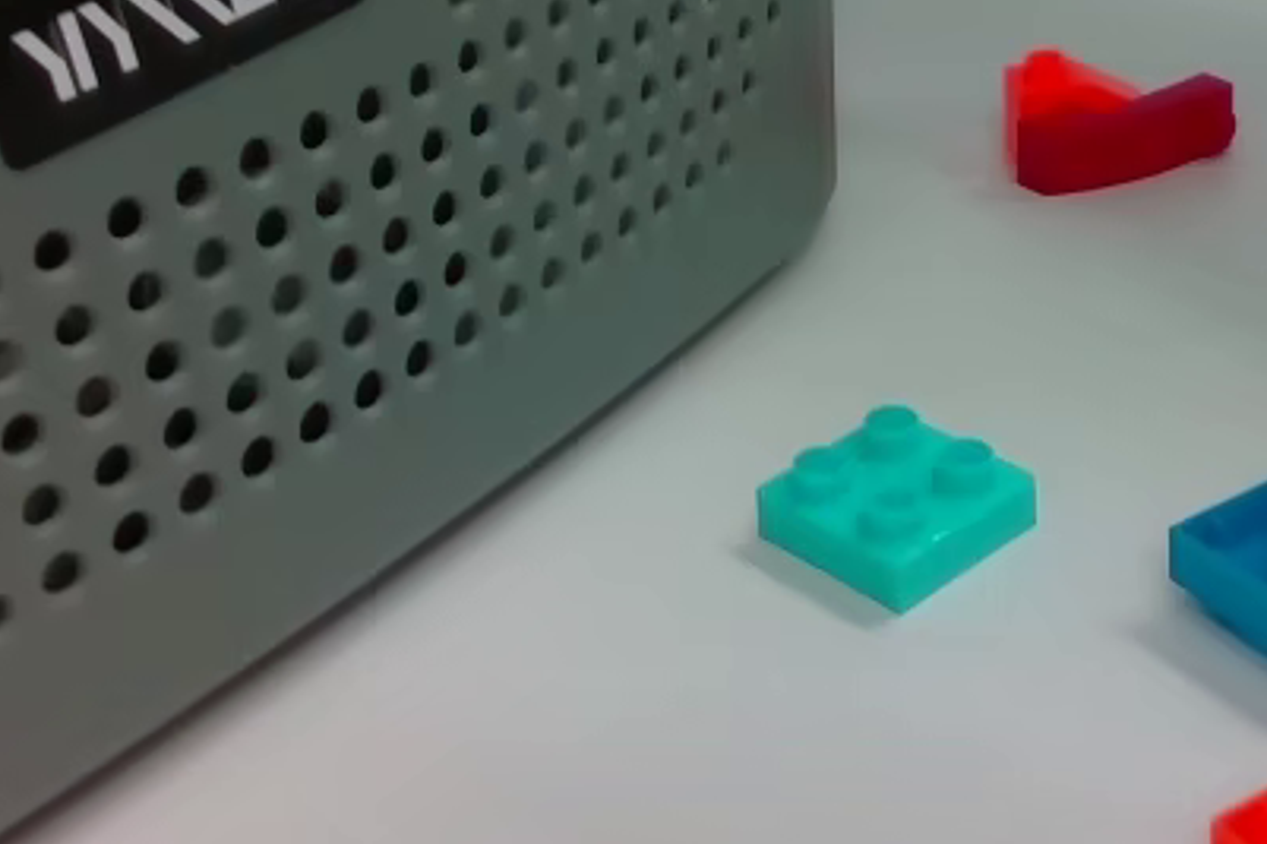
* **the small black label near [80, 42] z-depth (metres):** 0.23
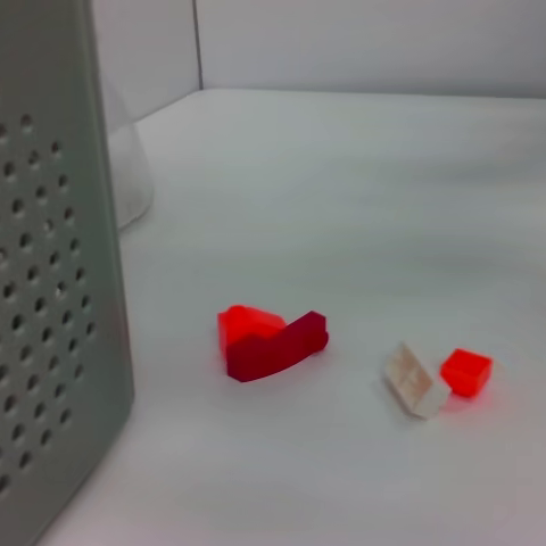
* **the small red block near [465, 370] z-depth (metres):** 0.28
